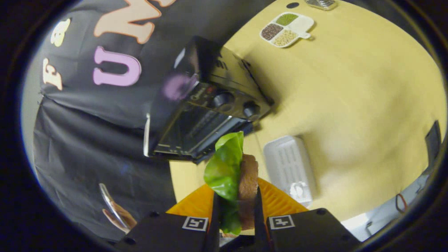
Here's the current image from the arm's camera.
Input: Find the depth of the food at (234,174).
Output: about 106 mm
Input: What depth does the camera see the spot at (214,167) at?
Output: about 111 mm
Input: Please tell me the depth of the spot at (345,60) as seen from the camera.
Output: about 191 mm
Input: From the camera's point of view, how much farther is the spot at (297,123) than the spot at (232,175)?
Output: about 167 mm
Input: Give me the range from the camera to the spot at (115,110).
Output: about 827 mm
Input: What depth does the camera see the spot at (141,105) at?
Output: about 849 mm
